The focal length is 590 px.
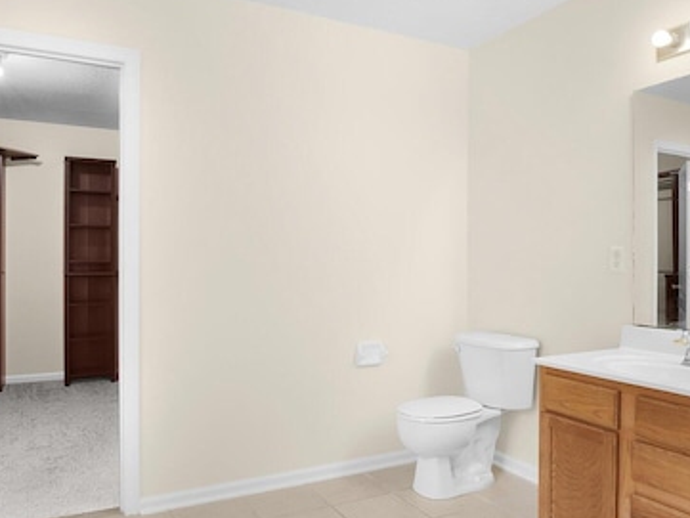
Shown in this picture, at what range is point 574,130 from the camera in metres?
2.91

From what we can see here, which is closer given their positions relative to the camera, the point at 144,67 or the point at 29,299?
the point at 144,67

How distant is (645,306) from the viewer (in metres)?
2.55

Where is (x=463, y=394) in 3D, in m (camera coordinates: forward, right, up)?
(3.51, 0.72, -0.82)

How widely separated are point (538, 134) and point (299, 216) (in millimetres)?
1352

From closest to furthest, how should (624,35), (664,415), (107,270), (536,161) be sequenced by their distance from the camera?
(664,415) < (624,35) < (536,161) < (107,270)

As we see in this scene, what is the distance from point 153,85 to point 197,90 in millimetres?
206

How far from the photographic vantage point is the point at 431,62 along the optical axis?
3515 mm

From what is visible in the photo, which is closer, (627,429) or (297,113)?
(627,429)

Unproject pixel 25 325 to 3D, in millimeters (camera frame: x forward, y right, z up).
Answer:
(5703, -3066, -644)

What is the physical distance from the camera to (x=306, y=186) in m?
3.16

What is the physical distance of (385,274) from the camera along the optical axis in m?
3.38

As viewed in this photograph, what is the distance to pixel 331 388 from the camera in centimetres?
323

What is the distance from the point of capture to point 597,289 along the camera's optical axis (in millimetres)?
2774

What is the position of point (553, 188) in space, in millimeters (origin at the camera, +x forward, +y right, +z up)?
(3025, 1086, 368)

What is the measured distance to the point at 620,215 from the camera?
2669 mm

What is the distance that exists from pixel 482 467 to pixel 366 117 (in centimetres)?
201

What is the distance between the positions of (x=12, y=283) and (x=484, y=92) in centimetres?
472

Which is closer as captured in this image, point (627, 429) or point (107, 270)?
point (627, 429)

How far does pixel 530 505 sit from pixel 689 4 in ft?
7.68

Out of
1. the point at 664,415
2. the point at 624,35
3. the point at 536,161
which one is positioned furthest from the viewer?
the point at 536,161

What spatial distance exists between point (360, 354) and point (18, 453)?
2221 mm

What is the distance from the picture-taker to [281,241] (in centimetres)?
310
